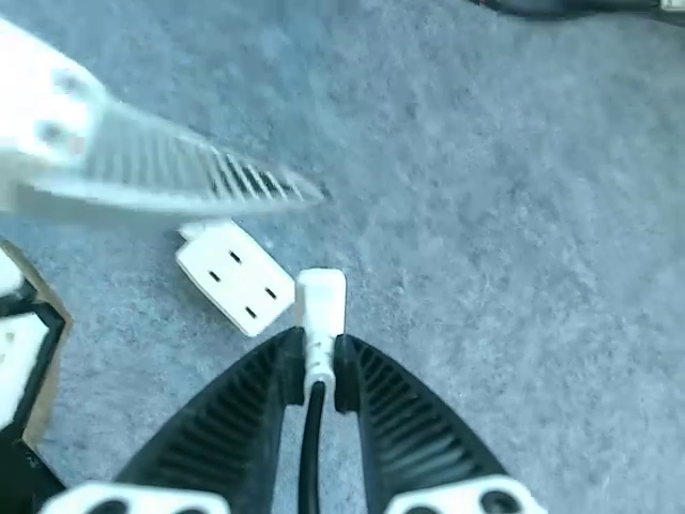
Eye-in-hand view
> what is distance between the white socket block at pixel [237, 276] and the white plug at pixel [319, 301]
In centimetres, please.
8.4 cm
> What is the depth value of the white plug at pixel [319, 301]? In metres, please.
0.132 m
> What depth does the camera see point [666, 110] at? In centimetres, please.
23.5 cm
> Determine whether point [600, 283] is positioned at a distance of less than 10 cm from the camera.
no
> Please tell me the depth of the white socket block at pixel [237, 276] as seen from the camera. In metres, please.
0.206 m
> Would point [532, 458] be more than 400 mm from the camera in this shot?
no
